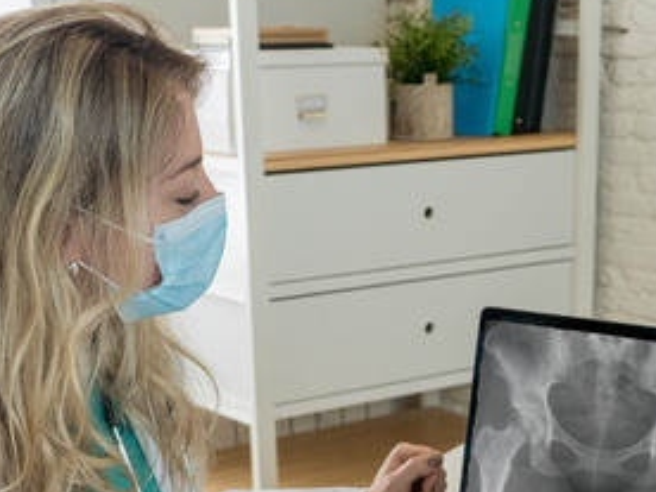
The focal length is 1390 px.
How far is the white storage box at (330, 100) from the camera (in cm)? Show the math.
Endpoints: (259, 100), (387, 100)
True span ≈ 27.5 cm
Span in the image = 387 − 259 = 128 px
Distance from the camera = focal length × true span ÷ span in the image = 1390 × 27.5 ÷ 128 = 298.6 cm
